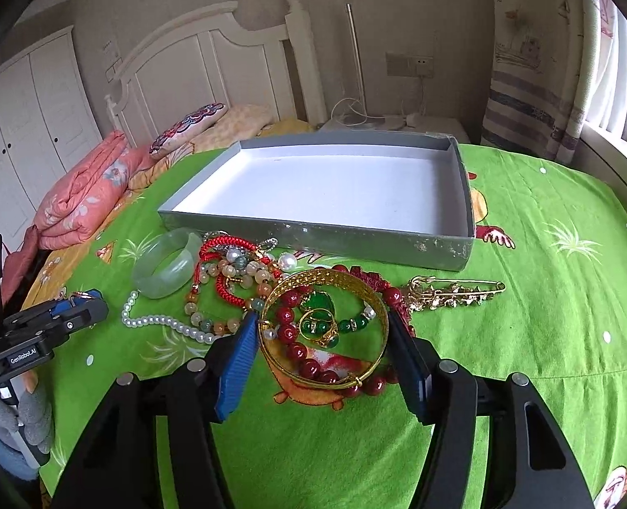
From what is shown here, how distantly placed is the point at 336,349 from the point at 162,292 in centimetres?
14.6

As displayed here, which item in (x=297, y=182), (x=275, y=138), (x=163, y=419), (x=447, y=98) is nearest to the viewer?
(x=163, y=419)

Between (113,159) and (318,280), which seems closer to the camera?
(318,280)

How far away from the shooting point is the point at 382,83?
0.773 metres

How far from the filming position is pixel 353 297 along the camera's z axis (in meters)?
0.157

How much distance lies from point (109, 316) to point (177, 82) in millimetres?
1301

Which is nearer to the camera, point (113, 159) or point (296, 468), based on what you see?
point (296, 468)

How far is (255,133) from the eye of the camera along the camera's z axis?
87.8 cm

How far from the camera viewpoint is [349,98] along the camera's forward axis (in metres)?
0.857

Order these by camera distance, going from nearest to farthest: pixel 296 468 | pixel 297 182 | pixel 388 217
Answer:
pixel 296 468
pixel 388 217
pixel 297 182

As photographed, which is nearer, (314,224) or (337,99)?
(314,224)

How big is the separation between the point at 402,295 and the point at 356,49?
88.3 cm

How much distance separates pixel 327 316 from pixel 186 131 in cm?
92.7

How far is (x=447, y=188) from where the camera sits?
0.697 ft

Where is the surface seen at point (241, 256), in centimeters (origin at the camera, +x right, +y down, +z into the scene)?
(-5.2, 0.2, 17.8)

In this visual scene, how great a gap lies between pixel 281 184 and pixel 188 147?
2.333ft

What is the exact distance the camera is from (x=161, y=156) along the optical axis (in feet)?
2.763

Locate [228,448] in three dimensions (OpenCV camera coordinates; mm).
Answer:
(-47, 104, 103)

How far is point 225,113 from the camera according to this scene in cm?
90.5

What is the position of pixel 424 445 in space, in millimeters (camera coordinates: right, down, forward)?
(52, 92, 88)

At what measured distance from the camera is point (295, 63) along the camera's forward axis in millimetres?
785

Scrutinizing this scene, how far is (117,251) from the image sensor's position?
26.0 cm

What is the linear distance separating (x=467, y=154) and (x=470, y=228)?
18.2cm
